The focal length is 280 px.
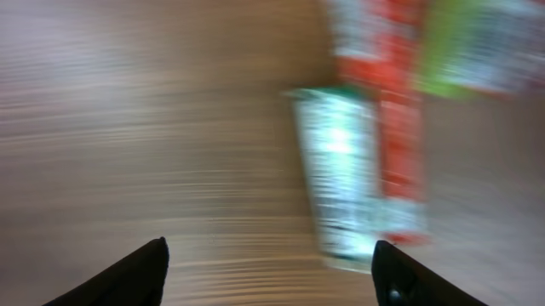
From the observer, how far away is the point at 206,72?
0.16 m

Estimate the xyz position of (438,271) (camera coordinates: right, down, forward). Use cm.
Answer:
(11.4, 8.0, 18.4)

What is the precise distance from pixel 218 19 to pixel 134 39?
52mm

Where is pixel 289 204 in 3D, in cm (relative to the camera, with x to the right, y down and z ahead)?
(1.2, 3.4, 17.9)

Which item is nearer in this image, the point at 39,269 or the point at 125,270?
the point at 125,270

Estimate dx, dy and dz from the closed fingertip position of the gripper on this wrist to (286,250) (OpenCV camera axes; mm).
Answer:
(12, 32, 93)

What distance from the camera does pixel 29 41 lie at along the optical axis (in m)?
0.17

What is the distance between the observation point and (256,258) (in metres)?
0.19

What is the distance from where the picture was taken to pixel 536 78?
0.491 ft

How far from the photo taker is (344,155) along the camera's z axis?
0.491ft

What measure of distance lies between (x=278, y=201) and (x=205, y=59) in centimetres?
9.7

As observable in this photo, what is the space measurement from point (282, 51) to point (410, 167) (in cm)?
10.4

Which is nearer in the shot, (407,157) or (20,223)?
(407,157)

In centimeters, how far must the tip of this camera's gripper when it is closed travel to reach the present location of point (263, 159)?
8.4

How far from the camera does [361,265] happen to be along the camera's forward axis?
18.6 cm

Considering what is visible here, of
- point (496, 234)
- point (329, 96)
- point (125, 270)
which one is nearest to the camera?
point (125, 270)

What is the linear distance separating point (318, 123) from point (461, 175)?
97 millimetres

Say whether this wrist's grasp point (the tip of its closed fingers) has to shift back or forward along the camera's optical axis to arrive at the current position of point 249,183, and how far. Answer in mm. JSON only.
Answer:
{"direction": "forward", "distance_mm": 83}

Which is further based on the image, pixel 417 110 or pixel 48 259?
pixel 48 259

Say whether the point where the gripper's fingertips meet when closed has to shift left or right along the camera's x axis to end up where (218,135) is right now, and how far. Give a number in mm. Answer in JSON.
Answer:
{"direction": "left", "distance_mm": 32}

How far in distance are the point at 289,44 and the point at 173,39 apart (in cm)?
6.7

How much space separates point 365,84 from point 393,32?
1.19 inches

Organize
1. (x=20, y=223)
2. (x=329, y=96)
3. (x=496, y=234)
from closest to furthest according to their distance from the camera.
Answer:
(x=329, y=96) < (x=496, y=234) < (x=20, y=223)

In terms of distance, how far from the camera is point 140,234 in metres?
0.19

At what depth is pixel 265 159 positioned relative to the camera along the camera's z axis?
0.17 m

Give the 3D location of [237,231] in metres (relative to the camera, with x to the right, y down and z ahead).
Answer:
(-0.022, 0.054, 0.187)

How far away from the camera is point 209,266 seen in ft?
0.64
